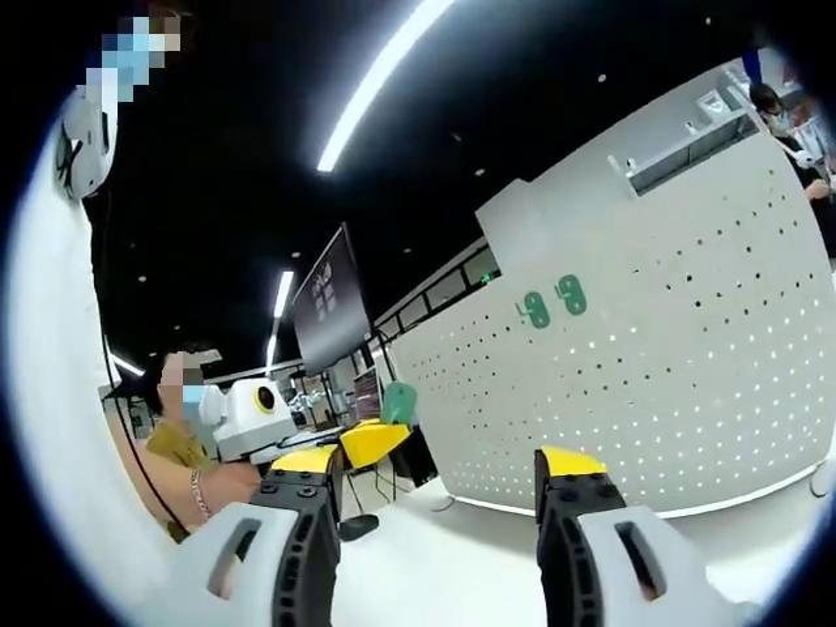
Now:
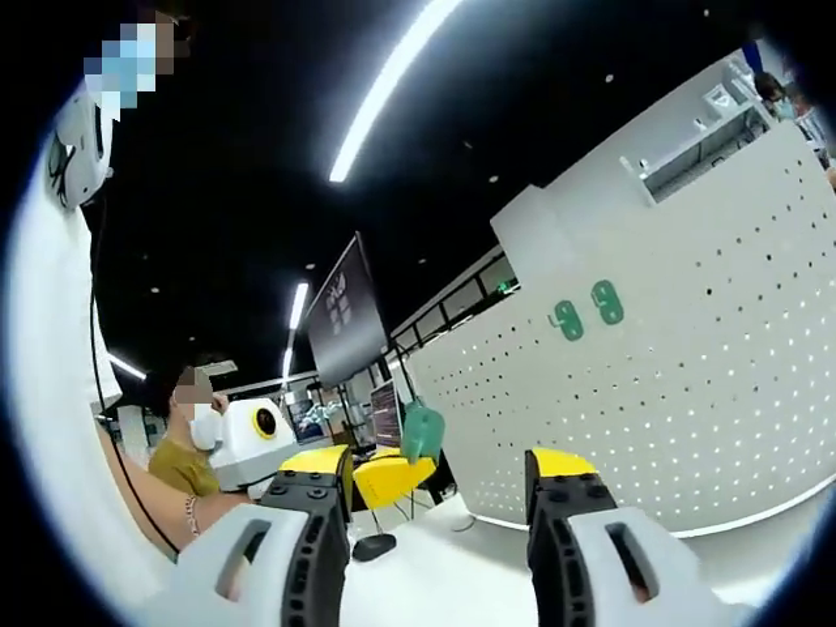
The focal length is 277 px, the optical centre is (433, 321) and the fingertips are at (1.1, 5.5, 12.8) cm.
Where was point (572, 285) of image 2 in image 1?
[539, 277]
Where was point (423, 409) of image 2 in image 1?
[399, 384]
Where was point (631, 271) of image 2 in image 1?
[595, 266]
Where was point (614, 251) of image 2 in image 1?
[584, 247]
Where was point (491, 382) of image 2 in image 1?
[466, 366]
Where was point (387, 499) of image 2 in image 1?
[367, 461]
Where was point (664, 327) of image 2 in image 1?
[625, 318]
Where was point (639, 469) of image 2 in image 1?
[604, 450]
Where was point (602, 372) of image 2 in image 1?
[568, 359]
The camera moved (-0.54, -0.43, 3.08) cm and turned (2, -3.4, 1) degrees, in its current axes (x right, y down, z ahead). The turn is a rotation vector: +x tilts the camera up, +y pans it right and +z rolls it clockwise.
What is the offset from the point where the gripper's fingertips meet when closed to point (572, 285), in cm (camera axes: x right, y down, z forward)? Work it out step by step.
In image 1: (539, 277)
Lens distortion: too large to triangulate
Estimated depth ~ 26.5 cm
Right of the camera ~ 14.7 cm
Down from the camera ~ -3.8 cm
From the fingertips = (right, down, depth) - fingertips = (14.7, -3.8, 26.5) - (1.1, 5.5, 12.8) = (13.6, -9.3, 13.7) cm
If I closed now, would that point be between the fingertips? no
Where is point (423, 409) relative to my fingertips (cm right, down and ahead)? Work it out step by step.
In image 1: (399, 384)
Lens distortion: too large to triangulate
Estimated depth ~ 16.4 cm
Right of the camera ~ -0.6 cm
Down from the camera ~ 5.5 cm
From the fingertips = (right, down, depth) - fingertips = (-0.6, 5.5, 16.4) - (1.1, 5.5, 12.8) = (-1.7, 0.0, 3.6) cm
If I closed now, would that point be between the fingertips? no
